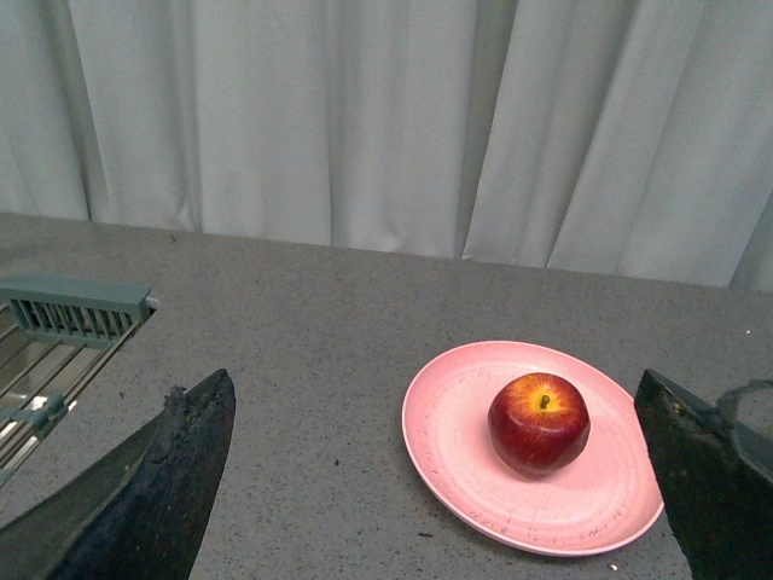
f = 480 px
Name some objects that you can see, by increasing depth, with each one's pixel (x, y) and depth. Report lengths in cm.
1. red apple: [539, 424], 37.3 cm
2. pink plate: [608, 498], 39.4 cm
3. white curtain: [632, 138], 59.9 cm
4. green dish rack: [58, 331], 64.5 cm

